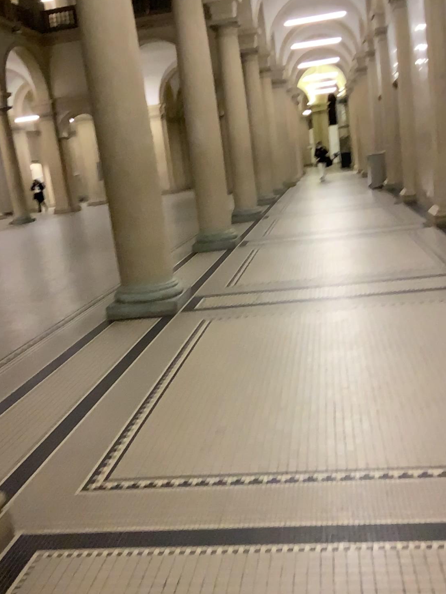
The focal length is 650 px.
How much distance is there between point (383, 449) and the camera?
3025mm

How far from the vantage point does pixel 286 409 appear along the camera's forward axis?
3605 millimetres

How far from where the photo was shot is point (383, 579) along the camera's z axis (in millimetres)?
2088

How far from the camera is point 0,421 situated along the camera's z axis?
3953 millimetres

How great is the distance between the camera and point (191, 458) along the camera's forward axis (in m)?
3.15

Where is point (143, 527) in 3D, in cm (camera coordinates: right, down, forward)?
(-32, 92, 257)

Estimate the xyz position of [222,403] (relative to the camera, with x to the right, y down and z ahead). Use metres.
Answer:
(0.00, 0.63, 3.83)

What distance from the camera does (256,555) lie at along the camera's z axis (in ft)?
7.56

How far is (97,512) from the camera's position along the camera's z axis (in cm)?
273

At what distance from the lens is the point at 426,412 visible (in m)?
3.37

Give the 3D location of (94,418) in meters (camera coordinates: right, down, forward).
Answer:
(-0.76, 0.73, 3.86)

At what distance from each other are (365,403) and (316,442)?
1.79 ft

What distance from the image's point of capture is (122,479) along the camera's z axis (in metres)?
3.01
